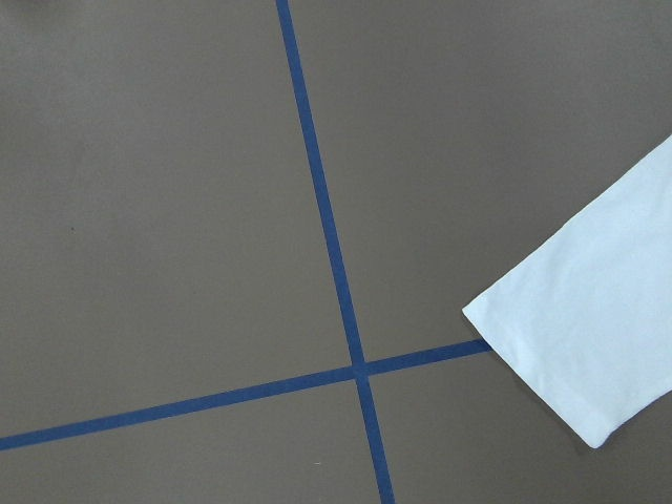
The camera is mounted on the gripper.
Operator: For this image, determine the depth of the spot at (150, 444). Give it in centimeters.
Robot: about 38.0 cm
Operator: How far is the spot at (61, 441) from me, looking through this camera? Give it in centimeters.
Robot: about 38.7 cm
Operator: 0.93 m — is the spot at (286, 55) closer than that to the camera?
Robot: yes
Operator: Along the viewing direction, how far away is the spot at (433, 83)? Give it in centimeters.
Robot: about 38.6 cm
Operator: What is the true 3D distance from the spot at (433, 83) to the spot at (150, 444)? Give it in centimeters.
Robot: about 35.9 cm
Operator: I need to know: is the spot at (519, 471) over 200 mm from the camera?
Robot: yes
